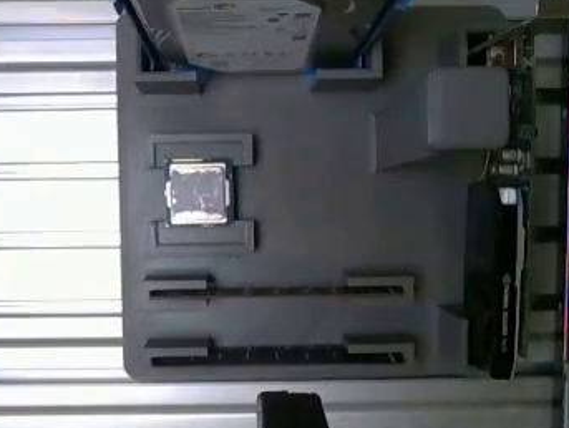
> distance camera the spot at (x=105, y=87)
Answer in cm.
36.7
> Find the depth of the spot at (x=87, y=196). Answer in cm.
36.7
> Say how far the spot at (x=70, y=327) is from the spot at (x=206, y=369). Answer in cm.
8.4
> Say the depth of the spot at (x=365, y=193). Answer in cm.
36.9
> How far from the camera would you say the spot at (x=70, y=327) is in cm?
36.9
